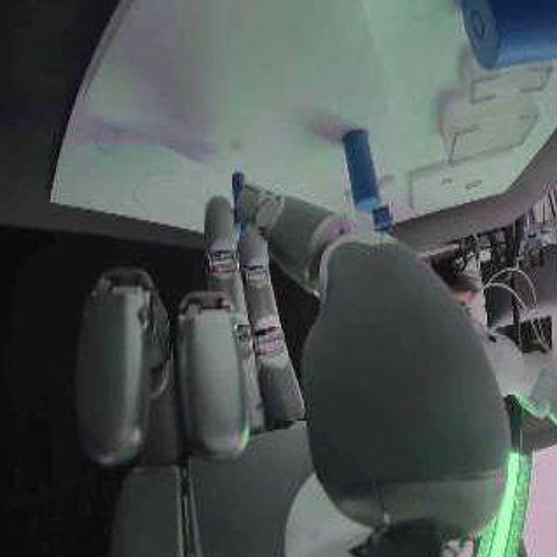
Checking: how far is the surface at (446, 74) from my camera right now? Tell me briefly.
9.2 centimetres or so.
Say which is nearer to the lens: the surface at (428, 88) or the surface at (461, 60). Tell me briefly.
Going with the surface at (461, 60).
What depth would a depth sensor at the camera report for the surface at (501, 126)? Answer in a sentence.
Its depth is about 10.2 centimetres.
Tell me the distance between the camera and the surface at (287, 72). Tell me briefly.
9.5 centimetres.
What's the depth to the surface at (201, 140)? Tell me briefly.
About 12.6 centimetres.
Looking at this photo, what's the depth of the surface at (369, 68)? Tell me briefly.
Roughly 9.5 centimetres from the viewpoint.
